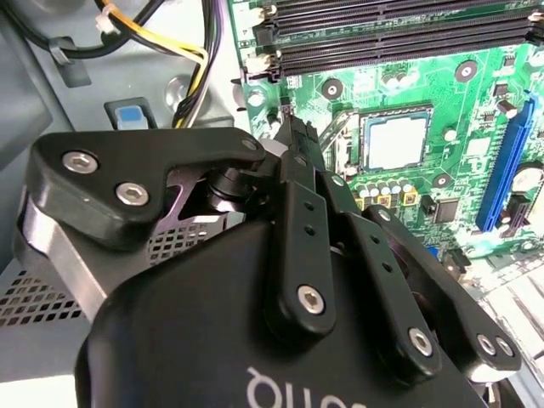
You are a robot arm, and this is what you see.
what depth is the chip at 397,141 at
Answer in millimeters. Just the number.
205
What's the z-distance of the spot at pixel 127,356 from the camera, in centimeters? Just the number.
5.1
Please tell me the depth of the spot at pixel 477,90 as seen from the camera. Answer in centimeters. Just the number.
19.4
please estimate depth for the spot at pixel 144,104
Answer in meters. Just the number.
0.199
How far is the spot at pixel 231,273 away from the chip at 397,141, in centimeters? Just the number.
16.6
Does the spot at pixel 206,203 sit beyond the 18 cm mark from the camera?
nope
